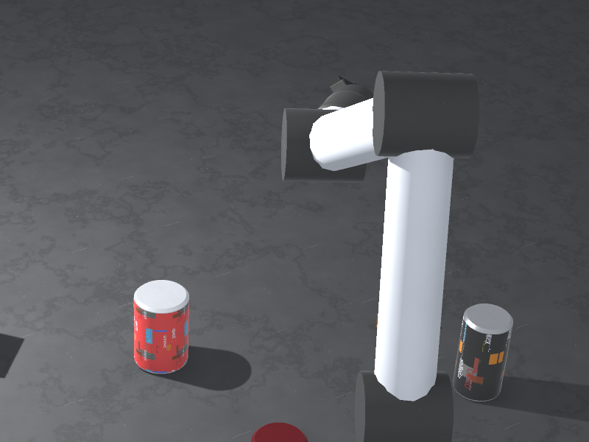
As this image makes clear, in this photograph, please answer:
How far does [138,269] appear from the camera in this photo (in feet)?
6.535

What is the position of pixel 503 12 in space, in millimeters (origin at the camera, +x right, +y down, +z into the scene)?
(464, -464, 2919)

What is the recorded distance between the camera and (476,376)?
1751mm

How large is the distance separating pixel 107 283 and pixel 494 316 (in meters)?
0.586

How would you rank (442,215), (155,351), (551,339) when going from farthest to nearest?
1. (551,339)
2. (155,351)
3. (442,215)

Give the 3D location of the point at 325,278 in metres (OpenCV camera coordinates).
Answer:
(0.048, 0.087, 2.003)

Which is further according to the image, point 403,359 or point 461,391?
point 461,391

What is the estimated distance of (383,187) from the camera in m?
2.242

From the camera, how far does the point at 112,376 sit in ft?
5.822

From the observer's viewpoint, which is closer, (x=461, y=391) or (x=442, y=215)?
(x=442, y=215)

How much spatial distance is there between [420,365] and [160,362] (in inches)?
18.35

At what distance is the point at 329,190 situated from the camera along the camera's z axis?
2223mm

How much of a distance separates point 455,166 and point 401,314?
0.941 m

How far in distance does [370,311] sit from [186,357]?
0.300m

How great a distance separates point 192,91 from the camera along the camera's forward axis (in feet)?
8.202

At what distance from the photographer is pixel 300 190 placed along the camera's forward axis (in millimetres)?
2217

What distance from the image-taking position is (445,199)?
4.547ft

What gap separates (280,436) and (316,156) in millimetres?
332

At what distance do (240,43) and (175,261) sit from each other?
2.654 feet

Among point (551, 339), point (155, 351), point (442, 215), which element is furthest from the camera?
point (551, 339)

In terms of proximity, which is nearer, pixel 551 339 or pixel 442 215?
pixel 442 215

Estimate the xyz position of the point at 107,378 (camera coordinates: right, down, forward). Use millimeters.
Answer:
(-252, 212, 1771)

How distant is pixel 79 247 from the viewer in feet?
6.662
